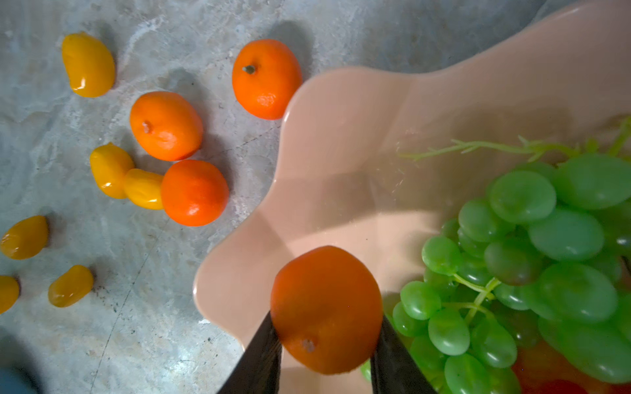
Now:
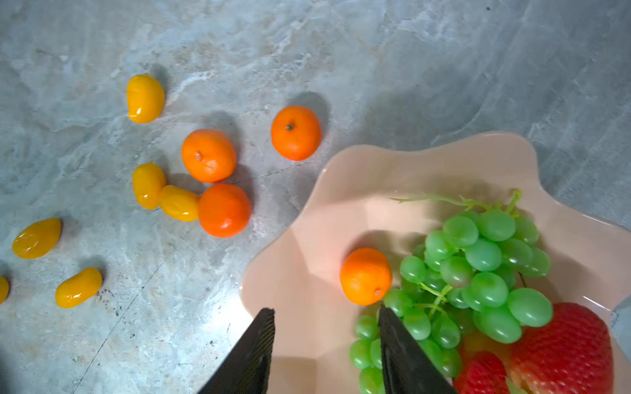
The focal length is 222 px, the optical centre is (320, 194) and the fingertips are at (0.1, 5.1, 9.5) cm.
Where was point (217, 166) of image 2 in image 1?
[174, 138]
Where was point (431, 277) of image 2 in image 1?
[469, 266]
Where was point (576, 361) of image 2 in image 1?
out of view
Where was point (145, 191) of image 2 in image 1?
[107, 179]
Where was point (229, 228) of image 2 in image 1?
[199, 215]
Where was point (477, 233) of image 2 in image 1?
[553, 199]
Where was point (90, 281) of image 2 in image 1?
[80, 279]
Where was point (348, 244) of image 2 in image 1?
[348, 224]
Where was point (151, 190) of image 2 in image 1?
[113, 177]
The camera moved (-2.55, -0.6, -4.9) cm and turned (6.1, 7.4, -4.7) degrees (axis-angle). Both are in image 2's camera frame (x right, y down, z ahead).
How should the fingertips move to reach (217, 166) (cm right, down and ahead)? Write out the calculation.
Same point in image 1: (174, 138)
Lens distortion: small
Without the rotation = (174, 138) rotated by (-6.1, -7.4, 4.7) degrees = (138, 145)
Shift in x = 138 − 217 = -79 px
Pixels from centre = 138 − 320 = -182 px
Depth = (focal length × move right − pixels from centre × move ahead) / shift = (222 × (-2.55) − (-182) × (-4.9)) / (-79) = (-566.1 − 891.8) / (-79) = -1457.9 / (-79) = 18.5 cm
Right of the camera = (x − centre x) × depth / focal length = (217 − 320) × 18.5 / 222 = -8.6 cm
Down from the camera = (y − centre y) × depth / focal length = (166 − 194) × 18.5 / 222 = -2.3 cm
From the fingertips = (right, down, depth) − fingertips = (-8.6, -2.3, 18.5) − (0.1, 5.1, 9.5) = (-8.7, -7.4, 9.0) cm
Would the fingertips close on that exact spot? no
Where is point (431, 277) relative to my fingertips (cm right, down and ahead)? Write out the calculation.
Same point in image 1: (469, 266)
Lens distortion: small, but non-square pixels can throw off triangulation
Estimated depth ≈ 16.7 cm
Right of the camera ≈ 8.3 cm
Down from the camera ≈ 5.8 cm
From the fingertips = (right, down, depth) − fingertips = (8.3, 5.8, 16.7) − (0.1, 5.1, 9.5) = (8.2, 0.7, 7.2) cm
Would the fingertips close on that exact spot? no
